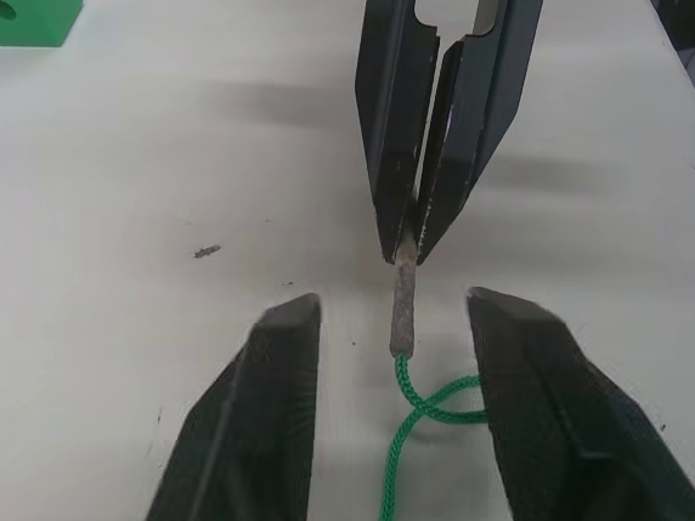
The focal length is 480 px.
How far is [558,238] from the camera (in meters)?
0.13

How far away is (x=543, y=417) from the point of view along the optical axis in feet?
0.21

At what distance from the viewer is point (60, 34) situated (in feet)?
0.61

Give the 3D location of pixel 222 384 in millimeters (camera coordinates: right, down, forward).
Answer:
(-18, 18, 68)

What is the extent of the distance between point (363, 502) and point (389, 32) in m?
0.09

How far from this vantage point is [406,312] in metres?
0.10

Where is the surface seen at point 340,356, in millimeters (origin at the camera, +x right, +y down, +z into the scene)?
(-2, 23, 115)

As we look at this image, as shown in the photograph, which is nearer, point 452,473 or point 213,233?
point 452,473

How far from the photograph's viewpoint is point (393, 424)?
0.11 meters

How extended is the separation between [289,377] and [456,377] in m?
0.06

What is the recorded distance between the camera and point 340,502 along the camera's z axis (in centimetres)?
9.9

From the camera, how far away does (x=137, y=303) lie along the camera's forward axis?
4.90 inches

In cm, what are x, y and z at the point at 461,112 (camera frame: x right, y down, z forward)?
(2.2, -2.9, 9.4)

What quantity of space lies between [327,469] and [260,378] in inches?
1.77

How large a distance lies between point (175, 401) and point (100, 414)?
1.7 cm

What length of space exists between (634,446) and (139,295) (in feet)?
0.37

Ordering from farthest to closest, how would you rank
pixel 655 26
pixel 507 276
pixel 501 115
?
pixel 655 26, pixel 507 276, pixel 501 115

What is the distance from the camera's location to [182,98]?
16.8 cm

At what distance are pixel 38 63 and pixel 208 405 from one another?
181mm

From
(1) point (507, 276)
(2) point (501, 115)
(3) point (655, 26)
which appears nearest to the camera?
(2) point (501, 115)

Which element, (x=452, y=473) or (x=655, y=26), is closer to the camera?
(x=452, y=473)

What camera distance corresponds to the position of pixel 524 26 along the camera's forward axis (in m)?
0.09

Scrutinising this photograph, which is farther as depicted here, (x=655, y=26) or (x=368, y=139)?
(x=655, y=26)
